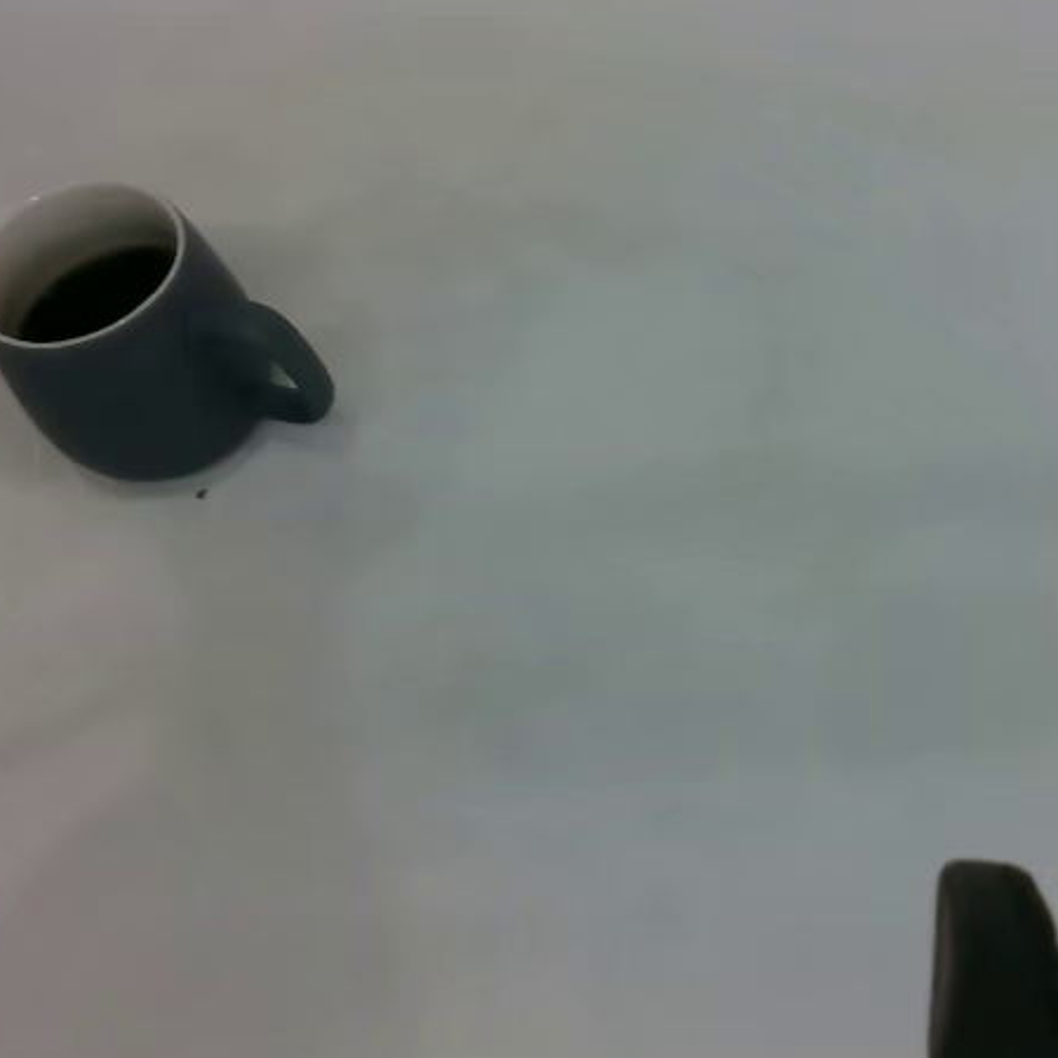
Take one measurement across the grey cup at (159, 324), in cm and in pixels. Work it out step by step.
Physical size ≈ 9.2 cm
Opposite edges: (47, 437), (223, 261)
Apparent size = sqrt((223 - 47)^2 + (437 - 261)^2) = 249 px
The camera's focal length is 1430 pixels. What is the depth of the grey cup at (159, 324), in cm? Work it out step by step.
Distance = focal length * physical size / apparent size = 1430 * 9.2 / 249 = 52.8 cm
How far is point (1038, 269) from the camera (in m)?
0.594
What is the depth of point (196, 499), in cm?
55.6
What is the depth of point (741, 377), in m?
0.574
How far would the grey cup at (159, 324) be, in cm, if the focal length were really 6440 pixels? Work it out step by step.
Distance = focal length * physical size / apparent size = 6440 * 9.2 / 249 = 237.9 cm
